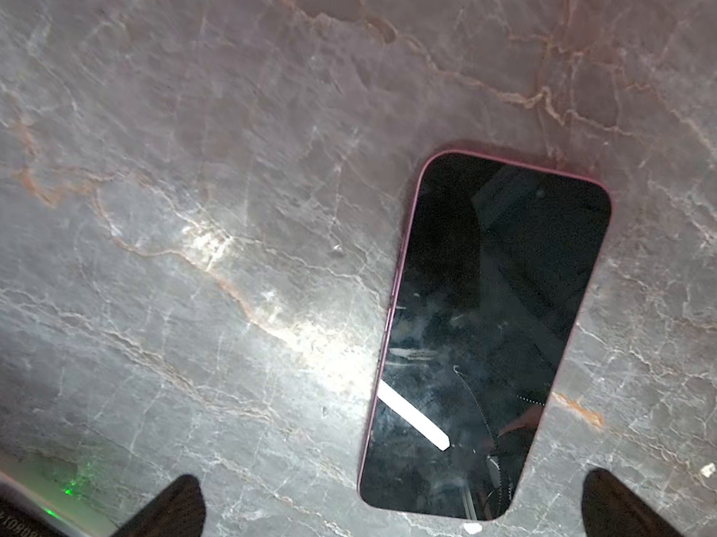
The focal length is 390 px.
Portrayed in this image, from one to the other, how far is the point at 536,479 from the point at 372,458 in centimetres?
8.0

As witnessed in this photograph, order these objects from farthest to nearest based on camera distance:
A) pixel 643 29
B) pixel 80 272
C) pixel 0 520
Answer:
pixel 0 520
pixel 80 272
pixel 643 29

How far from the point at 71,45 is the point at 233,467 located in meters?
0.16

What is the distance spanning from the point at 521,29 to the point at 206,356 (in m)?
0.16

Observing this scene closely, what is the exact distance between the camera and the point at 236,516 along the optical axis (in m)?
0.18

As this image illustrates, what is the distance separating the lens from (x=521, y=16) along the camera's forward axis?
124 millimetres

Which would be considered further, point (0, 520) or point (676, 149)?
point (0, 520)

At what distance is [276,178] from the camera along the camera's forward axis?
14.1 centimetres

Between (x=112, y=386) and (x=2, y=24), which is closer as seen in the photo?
(x=2, y=24)

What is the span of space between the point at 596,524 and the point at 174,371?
0.499 feet

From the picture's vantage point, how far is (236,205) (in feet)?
0.47

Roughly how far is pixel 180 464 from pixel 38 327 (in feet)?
0.25

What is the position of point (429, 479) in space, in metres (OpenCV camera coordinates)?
(0.032, 0.087, 0.165)

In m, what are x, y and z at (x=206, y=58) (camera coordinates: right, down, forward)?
(-0.049, -0.064, 0.132)

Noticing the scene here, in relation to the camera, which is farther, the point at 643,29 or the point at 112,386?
the point at 112,386

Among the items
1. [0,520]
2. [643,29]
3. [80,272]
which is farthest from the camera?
[0,520]

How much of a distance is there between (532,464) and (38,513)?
0.729 feet

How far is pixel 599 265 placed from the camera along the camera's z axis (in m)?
0.14

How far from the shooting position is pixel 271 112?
0.446 feet

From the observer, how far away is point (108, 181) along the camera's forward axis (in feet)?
0.47

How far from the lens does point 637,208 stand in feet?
0.46

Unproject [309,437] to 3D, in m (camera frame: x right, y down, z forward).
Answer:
(-0.020, 0.069, 0.170)

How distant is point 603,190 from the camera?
12.7 cm
